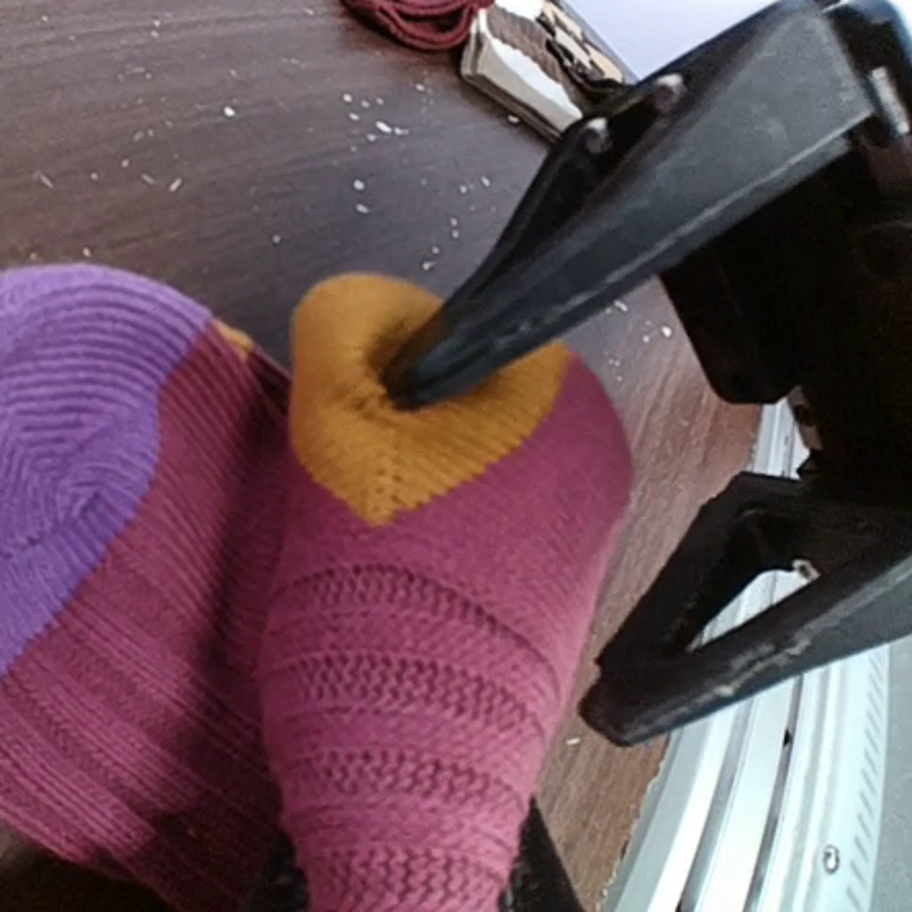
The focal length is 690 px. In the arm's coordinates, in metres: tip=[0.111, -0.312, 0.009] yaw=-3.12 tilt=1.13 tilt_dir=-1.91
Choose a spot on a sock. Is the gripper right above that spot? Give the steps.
Sock: at (449, 532)
Where the gripper would land: (411, 790)
Error right in the picture ≈ -0.016 m (measured parallel to the ground, though from here the point appears right of the landing spot)
Error up in the picture ≈ 0.027 m
Picture right, in the arm's axes = (cos(yaw), sin(yaw)) = (cos(-3.12), sin(-3.12)) = (-1.000, -0.022)
Picture up, in the arm's axes = (-sin(yaw), cos(yaw)) = (0.022, -1.000)
Move = error right × picture right + error up × picture up = -0.016 × (-1.000, -0.022) + 0.027 × (0.022, -1.000) = (0.017, -0.027) m
New position = tip + move = (0.111, -0.312) + (0.017, -0.027) = (0.128, -0.339) m
Distance to move = √(0.017² + (-0.027)²) = 0.032 m
Lined up (within 0.02 m)? 0.032 ≥ 0.02, so no
